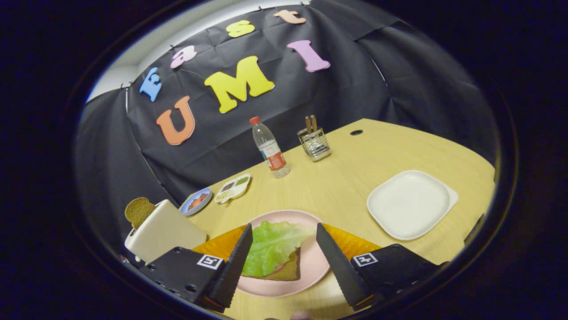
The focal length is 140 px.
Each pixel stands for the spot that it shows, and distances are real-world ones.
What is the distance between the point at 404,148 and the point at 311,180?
30.1 cm

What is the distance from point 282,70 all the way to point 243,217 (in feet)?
2.770

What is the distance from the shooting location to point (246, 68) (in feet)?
2.070

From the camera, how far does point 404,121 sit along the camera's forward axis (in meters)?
0.679

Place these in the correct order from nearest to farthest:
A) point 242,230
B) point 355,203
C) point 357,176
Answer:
point 242,230 < point 355,203 < point 357,176

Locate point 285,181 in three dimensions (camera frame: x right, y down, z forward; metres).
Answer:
(-0.008, 0.068, 0.439)

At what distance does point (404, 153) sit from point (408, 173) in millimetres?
136

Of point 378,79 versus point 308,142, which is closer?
point 308,142

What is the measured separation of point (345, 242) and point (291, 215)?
166mm

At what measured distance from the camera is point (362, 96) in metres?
0.732

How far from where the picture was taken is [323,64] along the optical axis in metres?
0.647

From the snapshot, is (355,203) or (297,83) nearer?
(355,203)

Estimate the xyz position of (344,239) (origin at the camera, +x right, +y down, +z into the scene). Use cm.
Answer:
(4.9, 7.8, 10.0)

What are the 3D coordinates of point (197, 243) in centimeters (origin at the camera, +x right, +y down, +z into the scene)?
(-21.3, 21.9, 22.6)

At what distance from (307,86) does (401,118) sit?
68.5cm

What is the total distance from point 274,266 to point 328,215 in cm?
15.1

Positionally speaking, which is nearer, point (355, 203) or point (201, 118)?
point (355, 203)

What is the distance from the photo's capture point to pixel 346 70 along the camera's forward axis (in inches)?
25.98

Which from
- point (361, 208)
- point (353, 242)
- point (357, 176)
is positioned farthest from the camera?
point (357, 176)

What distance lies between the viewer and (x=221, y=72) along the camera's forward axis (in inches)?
24.24

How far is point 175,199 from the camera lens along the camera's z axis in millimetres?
780

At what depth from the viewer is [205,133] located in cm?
73.1

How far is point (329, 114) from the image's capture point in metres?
0.790
